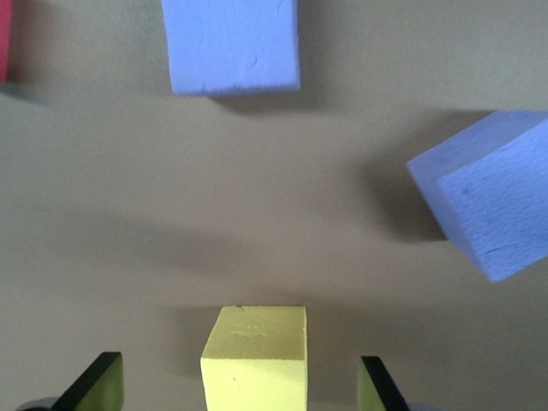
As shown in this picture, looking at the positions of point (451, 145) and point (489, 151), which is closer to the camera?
point (489, 151)

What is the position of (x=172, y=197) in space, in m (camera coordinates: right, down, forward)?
(-0.067, -0.005, 0.263)

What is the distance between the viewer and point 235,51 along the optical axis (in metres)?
0.181

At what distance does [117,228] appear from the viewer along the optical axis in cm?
27.2

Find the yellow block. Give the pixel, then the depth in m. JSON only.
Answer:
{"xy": [254, 371], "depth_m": 0.221}

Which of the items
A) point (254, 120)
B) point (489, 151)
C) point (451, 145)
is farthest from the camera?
point (254, 120)

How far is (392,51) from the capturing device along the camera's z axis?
22.9cm

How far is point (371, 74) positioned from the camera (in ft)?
0.764

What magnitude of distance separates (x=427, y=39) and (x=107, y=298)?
0.268 m

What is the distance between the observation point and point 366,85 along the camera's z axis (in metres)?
0.235

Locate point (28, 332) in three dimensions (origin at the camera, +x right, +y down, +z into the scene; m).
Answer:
(-0.191, 0.099, 0.302)

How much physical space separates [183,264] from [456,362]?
0.661ft

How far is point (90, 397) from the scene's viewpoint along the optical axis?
12.0 centimetres

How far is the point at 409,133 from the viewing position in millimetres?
239

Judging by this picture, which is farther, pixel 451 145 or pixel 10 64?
pixel 10 64

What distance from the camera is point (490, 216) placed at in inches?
7.34

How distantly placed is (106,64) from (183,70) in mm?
90
